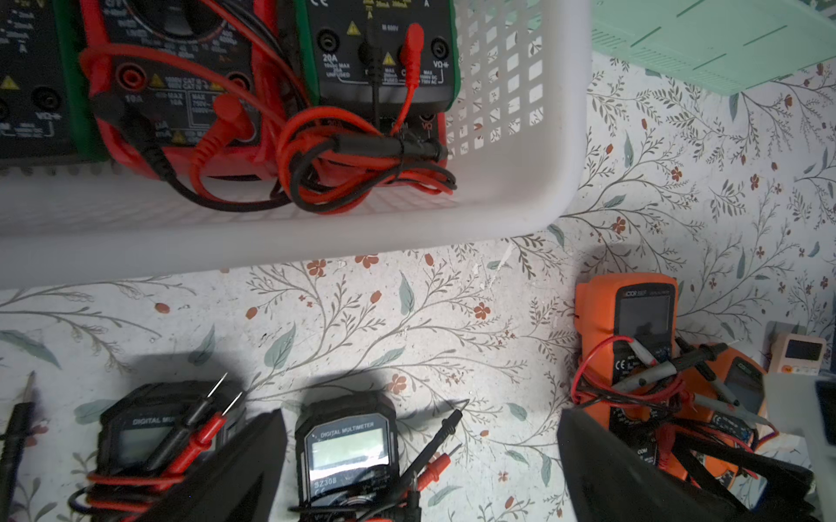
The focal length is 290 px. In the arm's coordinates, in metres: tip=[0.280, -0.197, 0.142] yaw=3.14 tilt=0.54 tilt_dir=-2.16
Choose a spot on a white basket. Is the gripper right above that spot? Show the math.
White basket: at (82, 236)
Going straight down, the gripper lands at: (363, 328)
Gap right in the image ≈ -0.096 m
Gap up in the image ≈ 0.058 m
Image right, in the arm's axes = (cos(yaw), sin(yaw)) = (cos(3.14), sin(3.14)) = (-1.000, 0.002)
Image up, in the arm's axes = (-sin(yaw), cos(yaw)) = (-0.002, -1.000)
Move = gap right × image right + gap up × image up = -0.096 × (-1.000, 0.002) + 0.058 × (-0.002, -1.000) = (0.096, -0.058) m
Goal = tip + move = (0.280, -0.197) + (0.096, -0.058) = (0.376, -0.255) m
Length of the move = √(0.096² + (-0.058)²) = 0.112 m
Lined up (within 0.02 m)? 0.112 ≥ 0.02, so no
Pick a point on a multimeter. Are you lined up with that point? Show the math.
Multimeter: at (346, 430)
Going straight down, the gripper lands at: (363, 328)
Gap right in the image ≈ -0.016 m
Gap up in the image ≈ -0.054 m
Image right, in the arm's axes = (cos(yaw), sin(yaw)) = (cos(3.14), sin(3.14)) = (-1.000, 0.002)
Image up, in the arm's axes = (-sin(yaw), cos(yaw)) = (-0.002, -1.000)
Move = gap right × image right + gap up × image up = -0.016 × (-1.000, 0.002) + (-0.054) × (-0.002, -1.000) = (0.016, 0.054) m
Goal = tip + move = (0.280, -0.197) + (0.016, 0.054) = (0.296, -0.143) m
Length of the move = √(0.016² + 0.054²) = 0.056 m
Lined up (within 0.02 m)? 0.056 ≥ 0.02, so no
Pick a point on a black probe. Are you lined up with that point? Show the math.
Black probe: at (184, 428)
Going straight down, the gripper lands at: (363, 328)
Gap right in the image ≈ -0.099 m
Gap up in the image ≈ -0.033 m
Image right, in the arm's axes = (cos(yaw), sin(yaw)) = (cos(3.14), sin(3.14)) = (-1.000, 0.002)
Image up, in the arm's axes = (-sin(yaw), cos(yaw)) = (-0.002, -1.000)
Move = gap right × image right + gap up × image up = -0.099 × (-1.000, 0.002) + (-0.033) × (-0.002, -1.000) = (0.099, 0.033) m
Goal = tip + move = (0.280, -0.197) + (0.099, 0.033) = (0.379, -0.164) m
Length of the move = √(0.099² + 0.033²) = 0.104 m
Lined up (within 0.02 m)? 0.104 ≥ 0.02, so no
